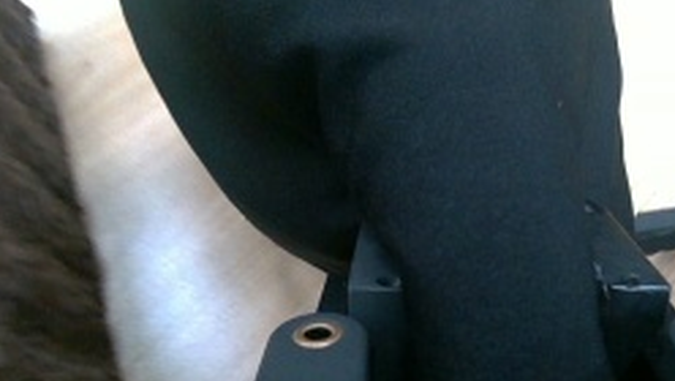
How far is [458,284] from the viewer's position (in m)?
0.076

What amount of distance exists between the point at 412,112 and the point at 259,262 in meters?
0.162

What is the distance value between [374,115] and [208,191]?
0.548ft

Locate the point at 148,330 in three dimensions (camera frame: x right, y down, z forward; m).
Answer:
(-0.068, 0.051, 0.222)

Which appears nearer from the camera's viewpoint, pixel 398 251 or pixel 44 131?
pixel 398 251

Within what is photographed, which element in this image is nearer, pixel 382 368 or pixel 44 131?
pixel 382 368

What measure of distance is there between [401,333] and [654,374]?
3.5 centimetres

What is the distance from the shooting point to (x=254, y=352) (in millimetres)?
223

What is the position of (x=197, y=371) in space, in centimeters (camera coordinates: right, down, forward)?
(-5.0, 6.6, 21.9)

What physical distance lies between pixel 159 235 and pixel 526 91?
18.1 cm

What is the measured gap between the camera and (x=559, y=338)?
71 mm

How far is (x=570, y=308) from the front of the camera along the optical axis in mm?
73

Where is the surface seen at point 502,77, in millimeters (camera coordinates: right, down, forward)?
(24, -16, 83)

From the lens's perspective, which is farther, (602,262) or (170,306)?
(170,306)

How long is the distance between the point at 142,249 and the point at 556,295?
189mm

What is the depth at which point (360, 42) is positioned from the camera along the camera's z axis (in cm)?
8.8

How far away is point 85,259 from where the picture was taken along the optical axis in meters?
0.216

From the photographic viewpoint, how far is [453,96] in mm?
83

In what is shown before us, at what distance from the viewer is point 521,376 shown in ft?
0.233

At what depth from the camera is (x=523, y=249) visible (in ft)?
0.246
